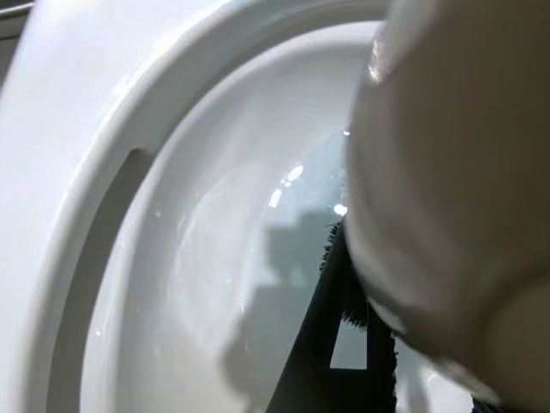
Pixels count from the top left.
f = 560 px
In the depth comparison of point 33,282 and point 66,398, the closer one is point 33,282.
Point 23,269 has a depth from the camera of 25.1 centimeters.
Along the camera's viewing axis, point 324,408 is 7.9 centimeters out.
